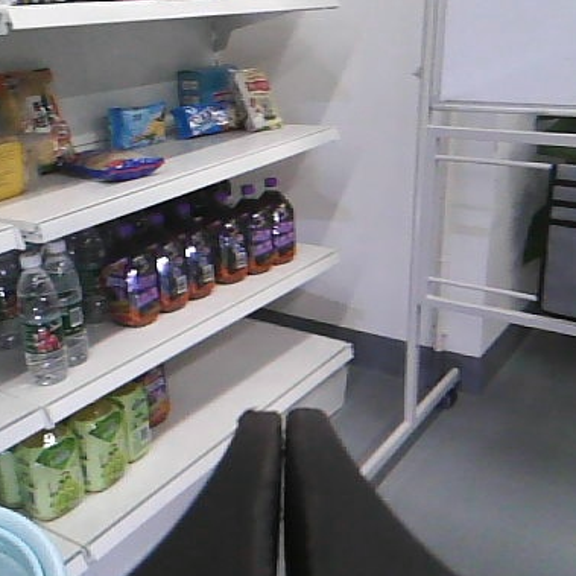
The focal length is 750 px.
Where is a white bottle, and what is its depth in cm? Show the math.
Location: (43, 335)
Endpoints: (21, 321), (61, 315)
Apparent span = √((61 − 21)² + (321 − 315)²) = 40 px
Real span ≈ 6.2 cm
Distance = focal length × real span ÷ apparent span = 750 × 6.2 ÷ 40 = 116.2 cm
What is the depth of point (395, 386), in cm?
204.4
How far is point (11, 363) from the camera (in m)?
1.326
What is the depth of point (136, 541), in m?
1.353
